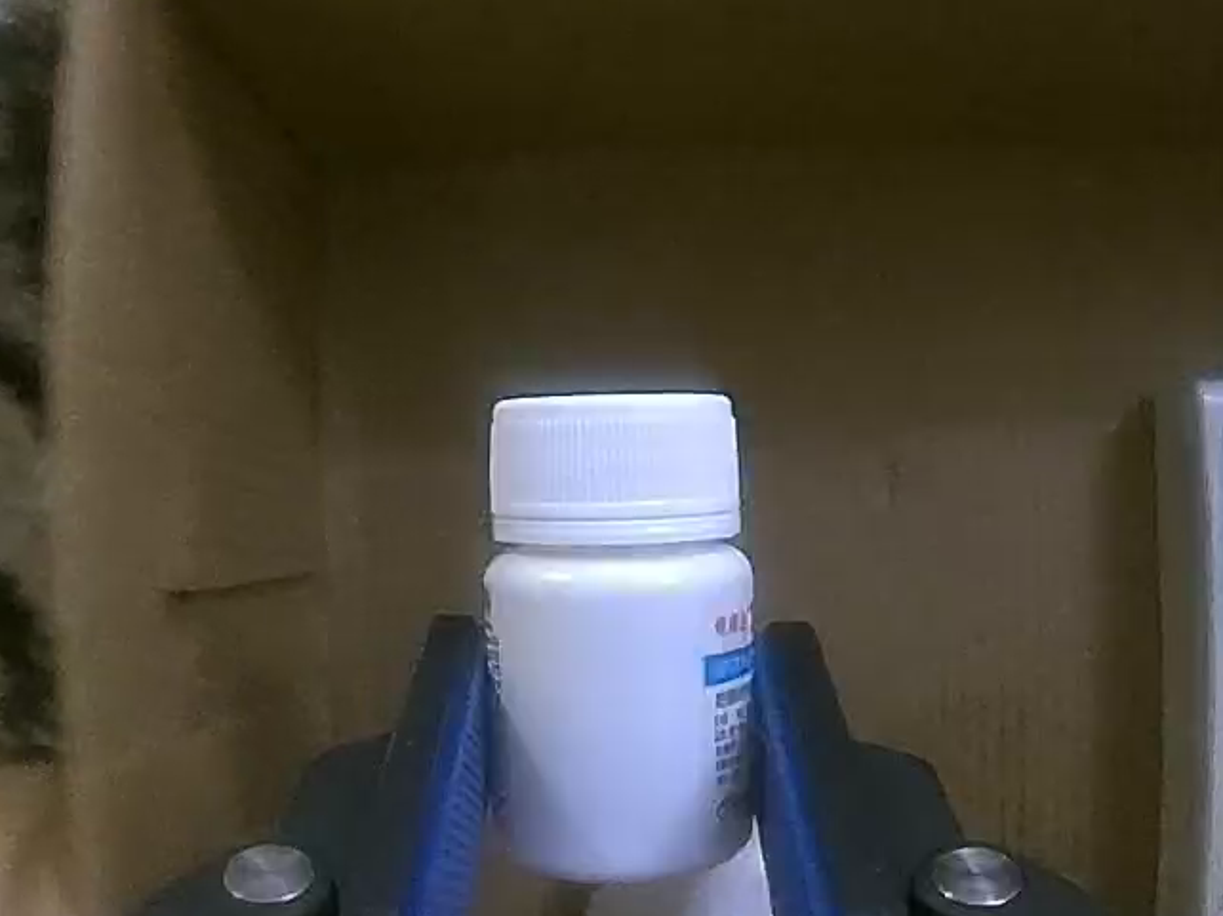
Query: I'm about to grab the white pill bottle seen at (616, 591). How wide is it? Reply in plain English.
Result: The white pill bottle seen at (616, 591) is roughly 25 mm across.
